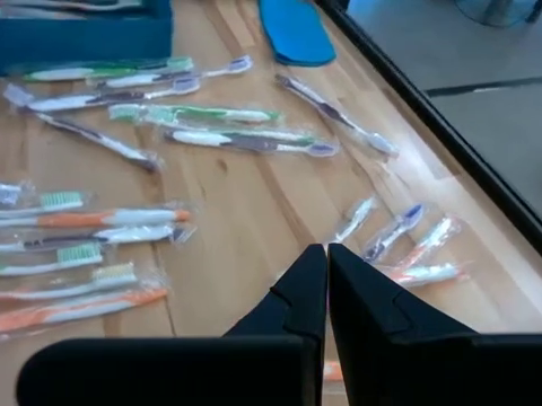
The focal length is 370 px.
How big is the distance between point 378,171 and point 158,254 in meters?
0.24

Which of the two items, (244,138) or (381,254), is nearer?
(381,254)

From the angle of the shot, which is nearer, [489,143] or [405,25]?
[489,143]

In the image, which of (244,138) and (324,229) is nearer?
(324,229)

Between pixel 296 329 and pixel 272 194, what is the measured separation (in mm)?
308

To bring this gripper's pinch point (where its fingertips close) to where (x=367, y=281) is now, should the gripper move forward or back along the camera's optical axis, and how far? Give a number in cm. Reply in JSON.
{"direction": "back", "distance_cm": 3.0}

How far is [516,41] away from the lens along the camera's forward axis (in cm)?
273.2

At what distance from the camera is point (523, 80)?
235.7cm

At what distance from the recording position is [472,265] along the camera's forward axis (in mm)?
342

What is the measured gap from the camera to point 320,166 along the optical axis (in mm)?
400

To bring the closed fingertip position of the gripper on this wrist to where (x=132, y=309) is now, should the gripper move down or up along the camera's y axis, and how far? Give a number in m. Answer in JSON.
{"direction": "down", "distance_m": 0.062}

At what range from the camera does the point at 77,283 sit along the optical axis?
28.9 centimetres

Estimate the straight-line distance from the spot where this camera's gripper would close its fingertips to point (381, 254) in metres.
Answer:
0.24

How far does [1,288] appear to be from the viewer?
0.28m

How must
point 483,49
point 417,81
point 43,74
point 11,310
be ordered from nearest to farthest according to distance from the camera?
point 11,310 < point 43,74 < point 417,81 < point 483,49

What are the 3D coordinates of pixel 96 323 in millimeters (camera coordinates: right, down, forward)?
(-125, 87, 274)

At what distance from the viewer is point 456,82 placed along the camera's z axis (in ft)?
7.27

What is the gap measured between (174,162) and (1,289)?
6.77 inches

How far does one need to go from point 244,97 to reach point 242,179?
0.444 feet

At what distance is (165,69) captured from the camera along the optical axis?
458 millimetres

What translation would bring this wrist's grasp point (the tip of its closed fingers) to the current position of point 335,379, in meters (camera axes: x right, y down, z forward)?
(0.028, 0.109, 0.152)

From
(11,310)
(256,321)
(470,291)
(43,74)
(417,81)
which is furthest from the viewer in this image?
(417,81)

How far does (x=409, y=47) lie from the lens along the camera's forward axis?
7.944 ft

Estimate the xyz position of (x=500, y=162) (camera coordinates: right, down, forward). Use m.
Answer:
(1.185, -0.206, 1.801)

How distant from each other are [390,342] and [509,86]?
111.97 inches

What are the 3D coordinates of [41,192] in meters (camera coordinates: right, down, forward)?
(-0.200, -0.009, 0.336)

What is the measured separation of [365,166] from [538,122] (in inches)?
90.24
